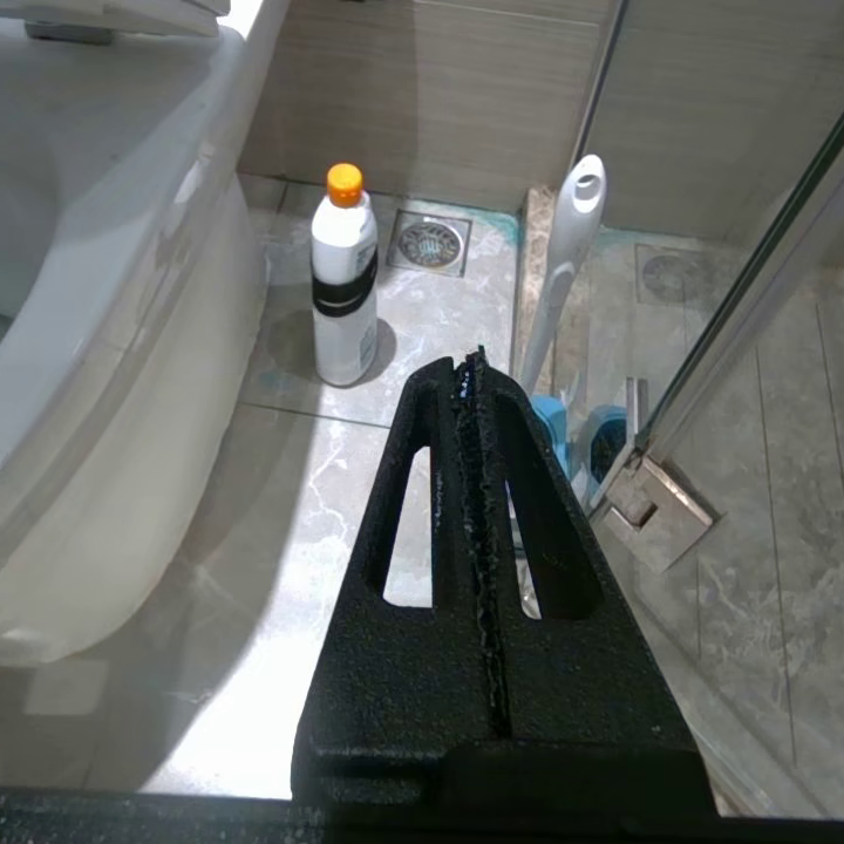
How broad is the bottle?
6.1 cm.
